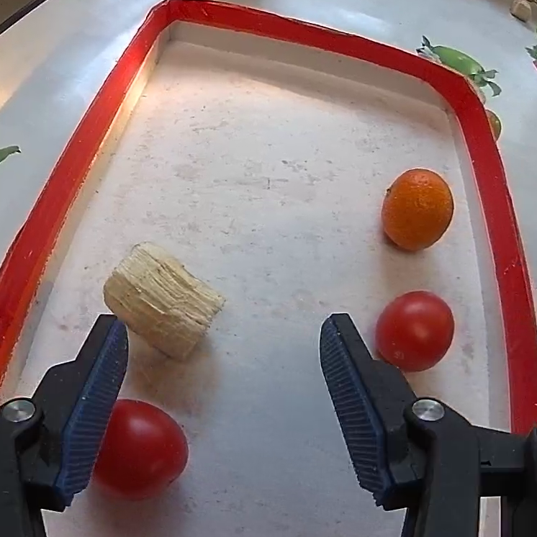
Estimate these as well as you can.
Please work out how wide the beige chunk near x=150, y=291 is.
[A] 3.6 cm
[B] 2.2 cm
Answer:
[A]
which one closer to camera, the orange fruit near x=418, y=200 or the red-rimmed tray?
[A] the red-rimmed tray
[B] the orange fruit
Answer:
[A]
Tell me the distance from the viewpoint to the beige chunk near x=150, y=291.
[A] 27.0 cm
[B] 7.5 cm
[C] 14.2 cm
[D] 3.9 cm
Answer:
[C]
